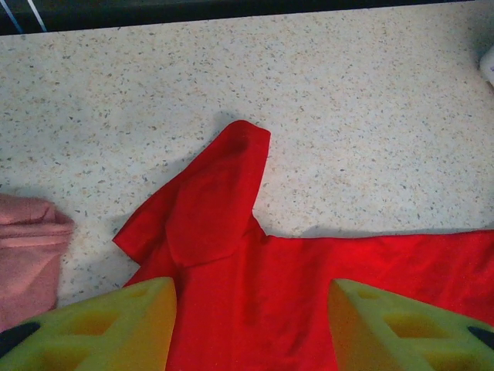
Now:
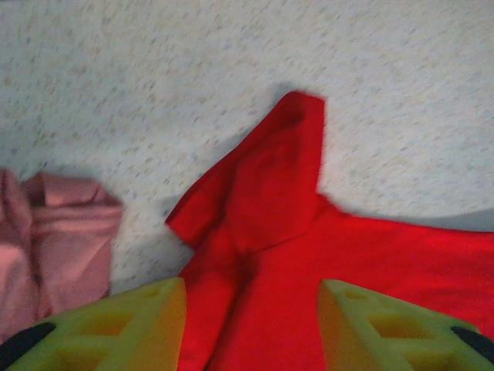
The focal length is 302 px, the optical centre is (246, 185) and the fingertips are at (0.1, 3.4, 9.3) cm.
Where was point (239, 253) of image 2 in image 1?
[178, 267]
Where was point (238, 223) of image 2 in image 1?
[178, 240]
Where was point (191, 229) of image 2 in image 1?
[136, 246]
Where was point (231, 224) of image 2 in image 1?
[171, 241]
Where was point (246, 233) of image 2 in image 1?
[185, 249]
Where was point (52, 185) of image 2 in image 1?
[3, 205]
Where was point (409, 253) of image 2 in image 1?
[347, 265]
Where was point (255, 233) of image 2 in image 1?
[196, 247]
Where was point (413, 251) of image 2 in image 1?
[350, 263]
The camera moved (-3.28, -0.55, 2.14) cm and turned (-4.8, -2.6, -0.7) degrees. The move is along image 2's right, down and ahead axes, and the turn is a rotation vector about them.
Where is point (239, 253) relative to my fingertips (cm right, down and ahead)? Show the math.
In image 1: (178, 267)
Lens distortion: small
With the camera's turn undone = (178, 267) rotated by (4.8, 2.6, 0.7) degrees = (193, 239)
Shift in x = 193 - 239 = -46 px
Pixels from centre = 193 - 246 = -53 px
Depth = (focal length * move right - pixels from centre * move ahead) / shift = (302 * (-3.28) - (-53) * 2.14) / (-46) = (-990.56 - (-113.42)) / (-46) = -877.14 / (-46) = 19.1 cm
Right of the camera = (x - centre x) * depth / focal length = (239 - 246) * 19.1 / 302 = -0.4 cm
Down from the camera = (y - centre y) * depth / focal length = (253 - 185) * 19.1 / 302 = 4.3 cm
From the fingertips = (right, down, depth) - fingertips = (-0.4, 4.3, 19.1) - (0.1, 3.4, 9.3) = (-0.5, 0.9, 9.8) cm
Would closing now pinch that exact spot? no
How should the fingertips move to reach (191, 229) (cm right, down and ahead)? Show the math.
In image 1: (136, 246)
Lens distortion: small
With the camera's turn undone = (136, 246) rotated by (4.8, 2.6, 0.7) degrees = (152, 218)
Shift in x = 152 - 191 = -39 px
Pixels from centre = 152 - 246 = -94 px
Depth = (focal length * move right - pixels from centre * move ahead) / shift = (302 * (-3.28) - (-94) * 2.14) / (-39) = (-990.56 - (-201.16)) / (-39) = -789.4 / (-39) = 20.2 cm
Right of the camera = (x - centre x) * depth / focal length = (191 - 246) * 20.2 / 302 = -3.7 cm
Down from the camera = (y - centre y) * depth / focal length = (229 - 185) * 20.2 / 302 = 2.9 cm
From the fingertips = (right, down, depth) - fingertips = (-3.7, 2.9, 20.2) - (0.1, 3.4, 9.3) = (-3.8, -0.5, 10.9) cm
Would closing now pinch that exact spot? no
